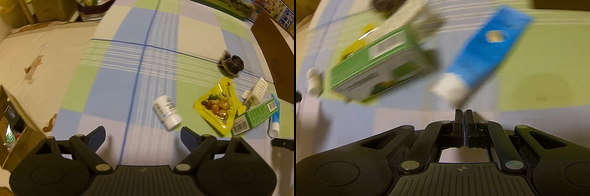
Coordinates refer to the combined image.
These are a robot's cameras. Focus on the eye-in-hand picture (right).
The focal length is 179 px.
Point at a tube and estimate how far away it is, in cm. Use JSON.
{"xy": [484, 51], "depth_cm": 18.1}
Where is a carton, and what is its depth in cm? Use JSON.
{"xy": [375, 63], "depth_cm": 15.8}
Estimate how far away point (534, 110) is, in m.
0.159
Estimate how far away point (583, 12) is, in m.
0.182
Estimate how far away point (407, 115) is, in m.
0.189
